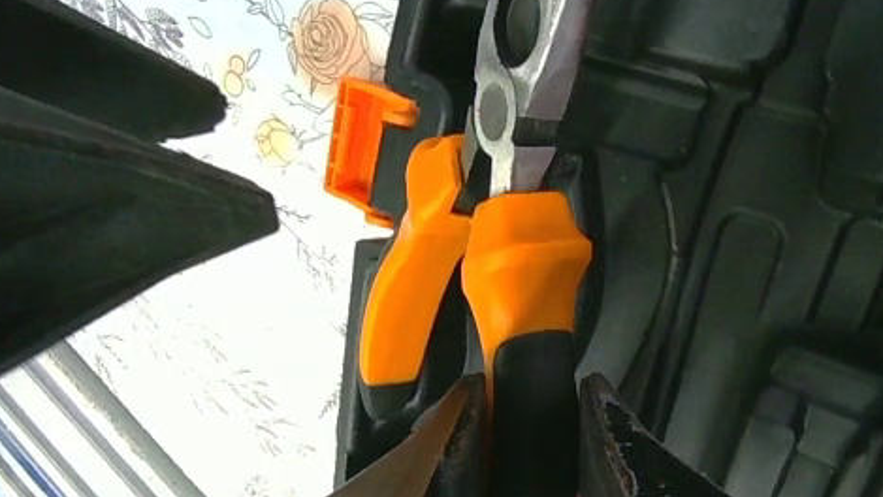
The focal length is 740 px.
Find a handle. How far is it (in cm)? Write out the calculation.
Location: (422, 258)
Opposite edges: (379, 265), (446, 285)
Span in the image = √((446 − 379)² + (285 − 265)²) = 70 px
True span ≈ 1.5 cm
Distance from the camera = focal length × true span / span in the image = 740 × 1.5 / 70 = 15.9 cm
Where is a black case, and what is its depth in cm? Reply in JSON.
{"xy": [850, 117], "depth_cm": 15.1}
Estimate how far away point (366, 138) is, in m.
0.220
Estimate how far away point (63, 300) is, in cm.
16.0
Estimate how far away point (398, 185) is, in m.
0.188
